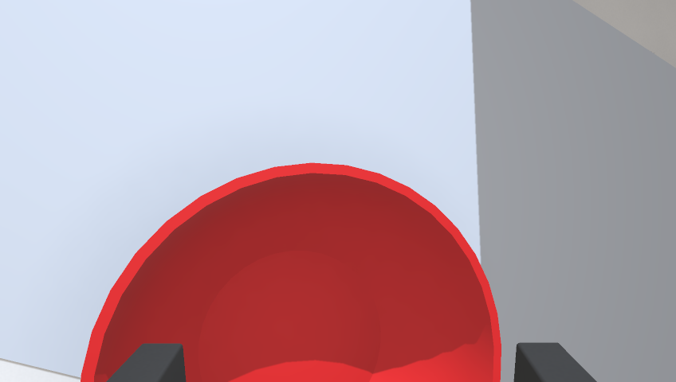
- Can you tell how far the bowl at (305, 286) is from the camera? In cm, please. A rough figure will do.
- The depth is 17 centimeters.
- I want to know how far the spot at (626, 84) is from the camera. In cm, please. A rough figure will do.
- Looks like 22 centimeters.
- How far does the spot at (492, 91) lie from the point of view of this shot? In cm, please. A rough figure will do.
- Depth: 20 centimeters.
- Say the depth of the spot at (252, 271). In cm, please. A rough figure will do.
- 16 centimeters.
